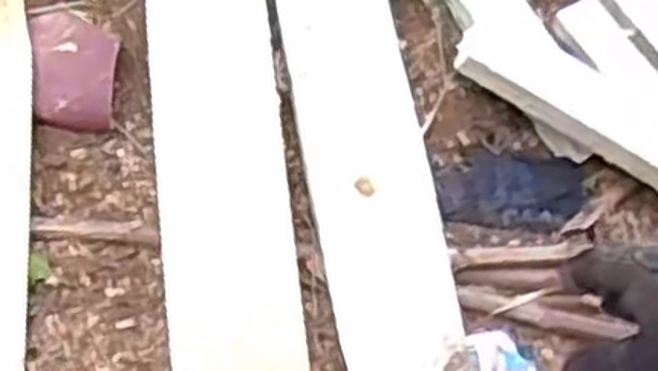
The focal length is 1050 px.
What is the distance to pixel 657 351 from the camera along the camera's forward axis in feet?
1.74

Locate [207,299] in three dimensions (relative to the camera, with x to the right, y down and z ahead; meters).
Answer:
(-0.079, 0.074, 0.676)

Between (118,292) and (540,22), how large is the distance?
0.40 metres

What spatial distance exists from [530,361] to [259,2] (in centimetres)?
32.5

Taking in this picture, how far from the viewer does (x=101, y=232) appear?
709mm

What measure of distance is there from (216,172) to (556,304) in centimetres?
25.5

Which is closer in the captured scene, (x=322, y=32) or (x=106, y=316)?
(x=106, y=316)

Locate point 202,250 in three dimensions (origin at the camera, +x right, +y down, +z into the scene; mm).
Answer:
(-84, 43, 688)

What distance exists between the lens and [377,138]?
0.75 meters

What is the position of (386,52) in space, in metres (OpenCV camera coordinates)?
(0.041, -0.097, 0.776)

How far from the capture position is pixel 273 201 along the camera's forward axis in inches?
28.03

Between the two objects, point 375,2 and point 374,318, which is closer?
point 374,318

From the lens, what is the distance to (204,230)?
69.4cm

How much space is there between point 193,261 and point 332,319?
10.3 cm

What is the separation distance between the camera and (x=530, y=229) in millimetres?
784

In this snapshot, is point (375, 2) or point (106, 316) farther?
point (375, 2)

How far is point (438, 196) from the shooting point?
749 millimetres

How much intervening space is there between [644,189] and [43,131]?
1.487ft

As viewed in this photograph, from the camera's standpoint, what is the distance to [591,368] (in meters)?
0.57

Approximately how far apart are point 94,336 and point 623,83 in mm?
456

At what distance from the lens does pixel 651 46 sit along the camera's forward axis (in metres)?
0.88
